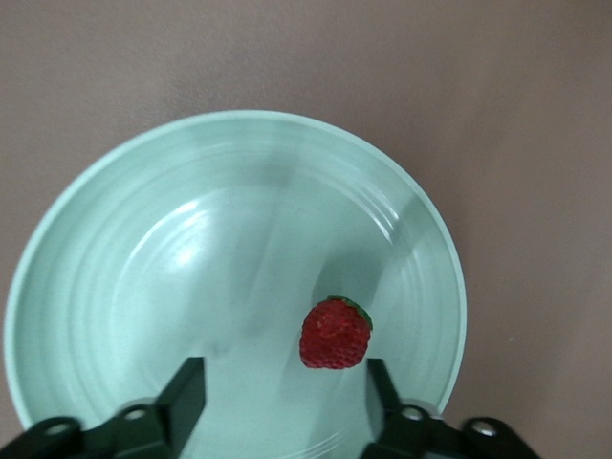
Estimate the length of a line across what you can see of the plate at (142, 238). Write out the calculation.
Physical size ≈ 19.0 cm
Edge pixels: (10, 284), (463, 284)
Size in pixels = 463 − 10 = 453 px
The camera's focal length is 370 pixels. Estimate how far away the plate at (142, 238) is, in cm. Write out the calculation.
Distance = focal length × physical size ÷ size in pixels = 370 × 19.0 ÷ 453 = 15.5 cm
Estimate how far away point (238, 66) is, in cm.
16.8
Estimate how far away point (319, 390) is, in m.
0.189
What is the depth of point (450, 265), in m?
0.174
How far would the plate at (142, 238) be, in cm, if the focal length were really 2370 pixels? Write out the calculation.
Distance = focal length × physical size ÷ size in pixels = 2370 × 19.0 ÷ 453 = 99.4 cm
